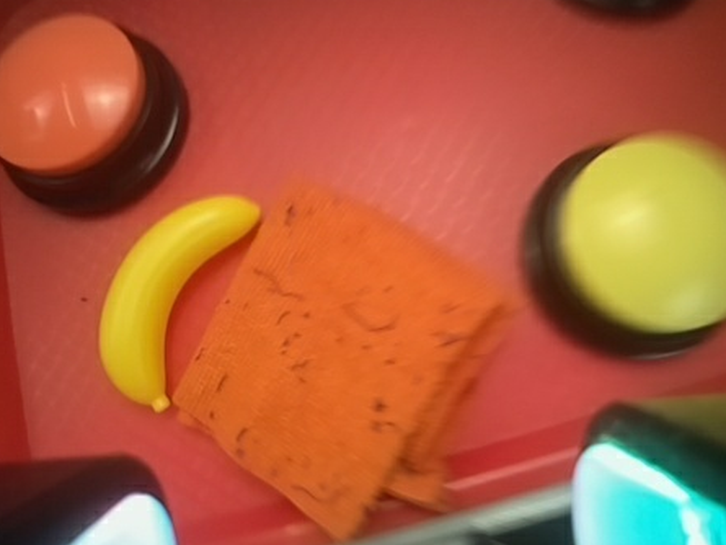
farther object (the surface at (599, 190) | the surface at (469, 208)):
The surface at (469, 208)
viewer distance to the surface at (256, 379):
19.3 cm
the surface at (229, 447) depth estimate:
18.9 cm
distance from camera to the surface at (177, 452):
20.6 cm
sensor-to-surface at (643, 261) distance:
18.0 cm
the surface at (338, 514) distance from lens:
17.4 cm
